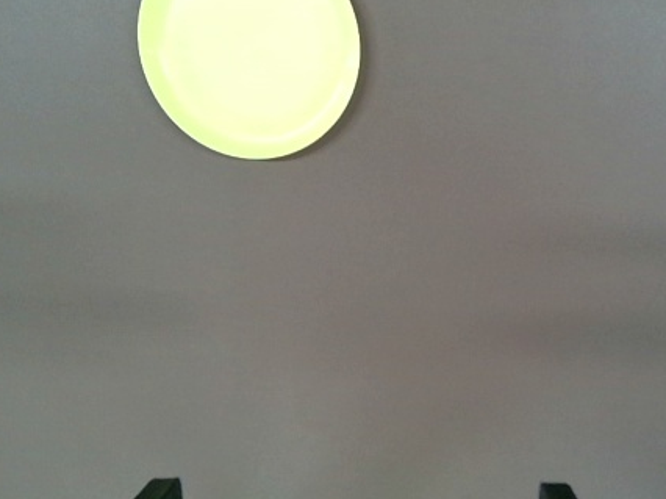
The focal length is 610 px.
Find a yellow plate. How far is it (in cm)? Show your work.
Pixel: (247, 41)
Opposite edges: (138, 43), (360, 43)
Apparent span = 360 - 138 = 222 px
Actual span ~ 18.9 cm
Depth = focal length * actual span / apparent span = 610 * 18.9 / 222 = 51.9 cm
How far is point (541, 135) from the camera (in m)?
0.548
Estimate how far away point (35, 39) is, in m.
0.517
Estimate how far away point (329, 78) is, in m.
0.528
